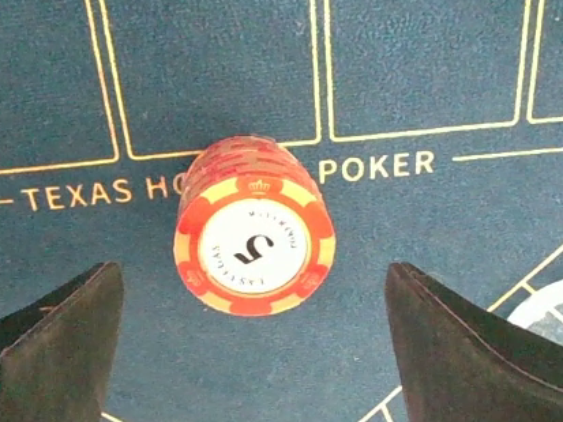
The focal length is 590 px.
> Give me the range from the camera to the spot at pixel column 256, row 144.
It's 0.166 metres away.
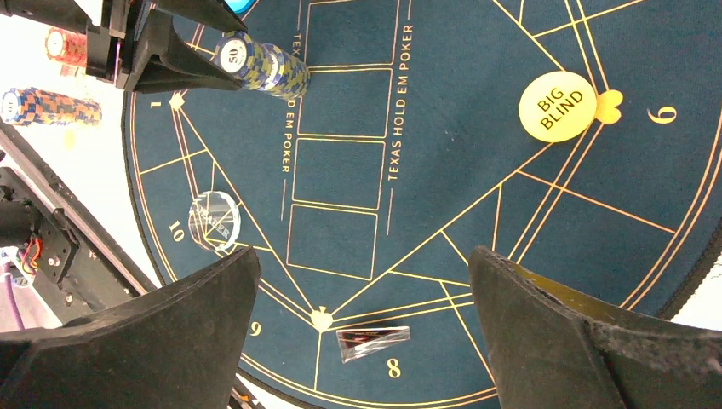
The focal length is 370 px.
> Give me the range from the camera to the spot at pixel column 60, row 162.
It's 0.500 metres away.
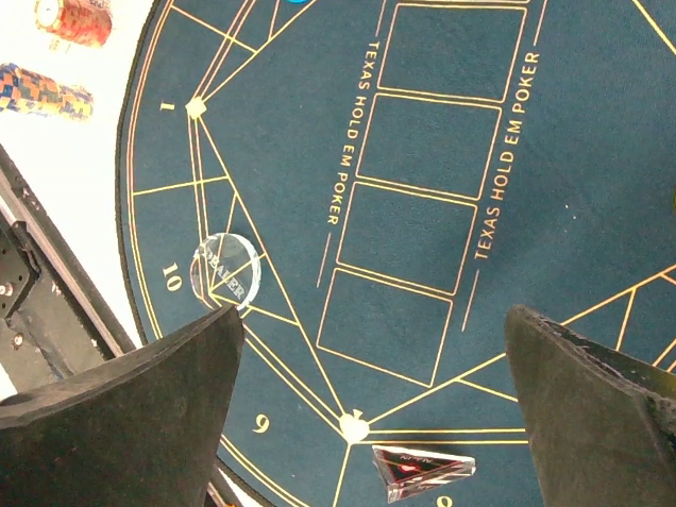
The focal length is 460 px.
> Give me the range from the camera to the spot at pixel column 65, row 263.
It's 0.485 metres away.
